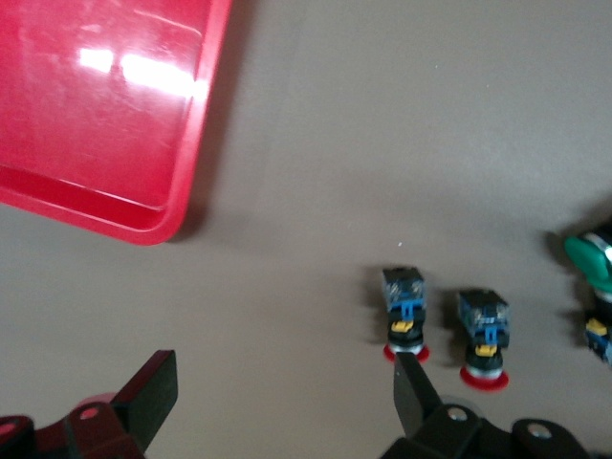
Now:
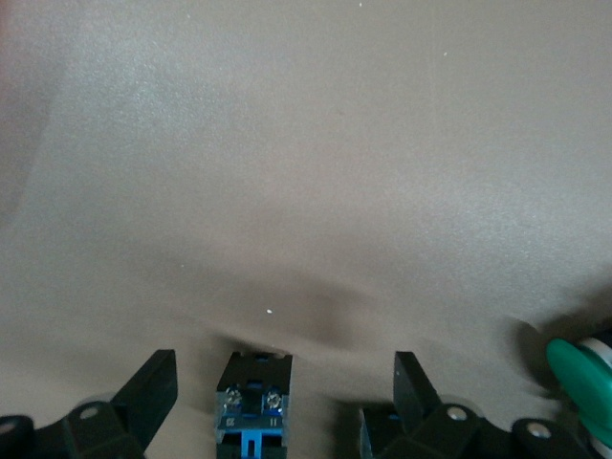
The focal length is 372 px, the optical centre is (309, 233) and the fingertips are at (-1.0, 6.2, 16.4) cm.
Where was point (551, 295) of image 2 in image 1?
[564, 213]
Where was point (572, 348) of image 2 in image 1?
[577, 240]
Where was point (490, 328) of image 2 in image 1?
[528, 238]
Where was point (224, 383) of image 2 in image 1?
[388, 281]
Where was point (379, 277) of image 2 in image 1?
[460, 217]
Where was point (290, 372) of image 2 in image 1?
[419, 273]
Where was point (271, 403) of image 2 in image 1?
[414, 288]
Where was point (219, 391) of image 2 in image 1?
[387, 285]
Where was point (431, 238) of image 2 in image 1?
[489, 190]
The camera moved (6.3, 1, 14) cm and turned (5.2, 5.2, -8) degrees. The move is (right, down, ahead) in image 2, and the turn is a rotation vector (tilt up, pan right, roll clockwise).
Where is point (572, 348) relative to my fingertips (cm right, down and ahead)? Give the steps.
Match in image 1: (577, 240)
Lens distortion: small
Corrected for the turn = (577, 240) rotated by (-5.2, -5.2, 8) degrees = (526, 306)
Disparity in x = 526 - 572 = -46 px
Pixels from centre = 526 - 309 = 217 px
Depth = (focal length * move right - pixels from centre * move ahead) / disparity = (372 * 6.3 - 217 * 14) / (-46) = (2343.6 - 3038) / (-46) = -694.4 / (-46) = 15.1 cm
Right of the camera ≈ 10.8 cm
Down from the camera ≈ 4.8 cm
From the fingertips = (right, down, depth) - fingertips = (10.8, 4.8, 15.1) - (-1.0, 6.2, 16.4) = (11.8, -1.4, -1.3) cm
Between the fingers? no
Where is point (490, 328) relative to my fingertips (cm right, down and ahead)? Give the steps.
Match in image 1: (528, 238)
Lens distortion: small
Corrected for the turn = (528, 238) rotated by (-5.2, -5.2, 8) degrees = (482, 298)
Disparity in y = 298 - 328 = -30 px
Pixels from centre = 298 - 233 = 65 px
Depth = (focal length * move down - pixels from centre * move ahead) / disparity = (372 * 1 - 65 * 14) / (-30) = (372 - 910) / (-30) = -538 / (-30) = 17.9 cm
Right of the camera = (x - centre x) * depth / focal length = (490 - 309) * 17.9 / 372 = 8.7 cm
Down from the camera = (y - centre y) * depth / focal length = (328 - 233) * 17.9 / 372 = 4.6 cm
From the fingertips = (right, down, depth) - fingertips = (8.7, 4.6, 17.9) - (-1.0, 6.2, 16.4) = (9.7, -1.6, 1.5) cm
Between the fingers? no
